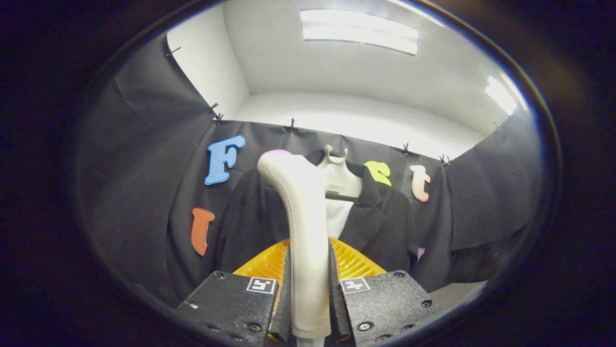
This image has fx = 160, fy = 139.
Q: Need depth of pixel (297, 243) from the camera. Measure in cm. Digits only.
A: 10.6
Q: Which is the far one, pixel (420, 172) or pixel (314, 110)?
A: pixel (314, 110)
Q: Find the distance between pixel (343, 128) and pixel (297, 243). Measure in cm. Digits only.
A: 156.1
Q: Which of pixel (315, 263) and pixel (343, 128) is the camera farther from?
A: pixel (343, 128)
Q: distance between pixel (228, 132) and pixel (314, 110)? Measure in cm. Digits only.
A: 113.4
